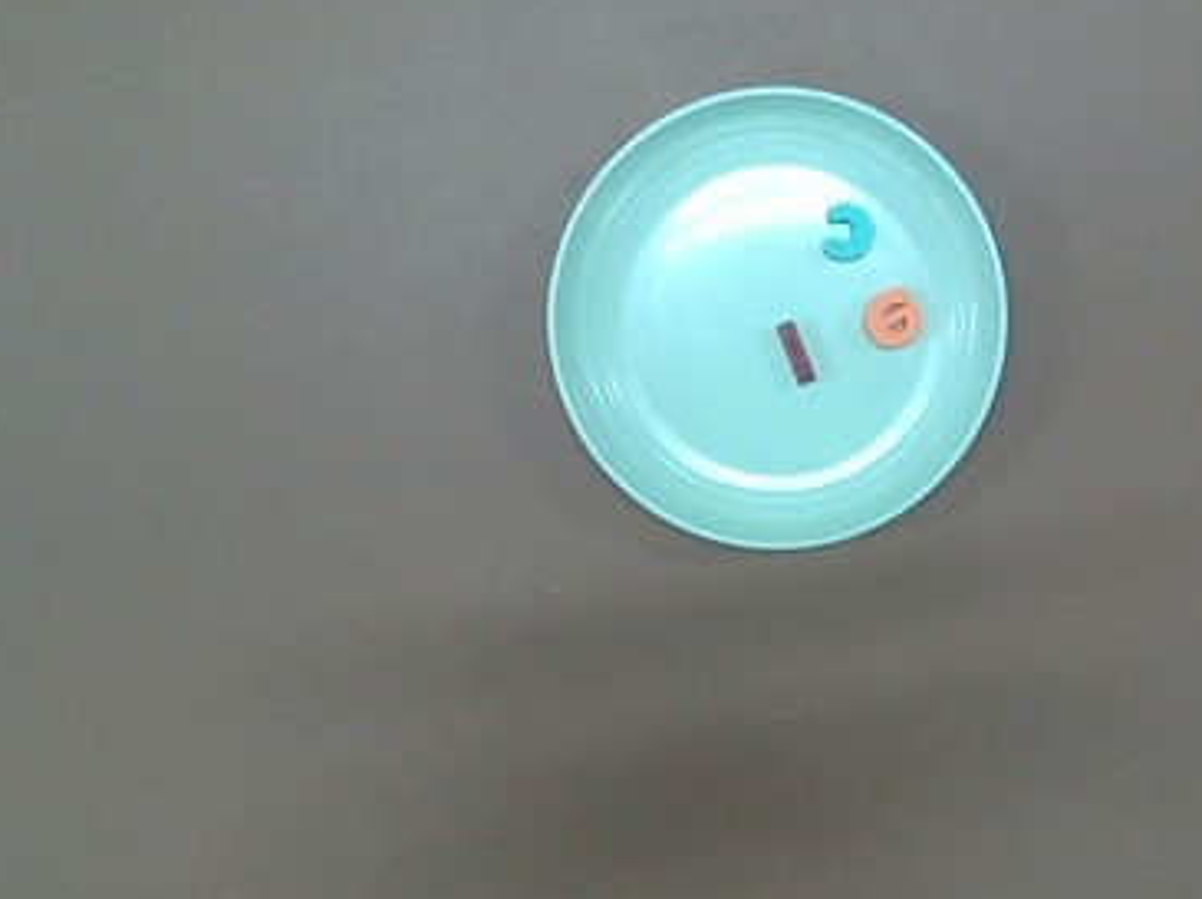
Estimate the green plate's real width, not how big it looks in the image. (Unit: millimeters)
196mm
How far off is the green plate from whoever took this picture, in millimeters?
572mm
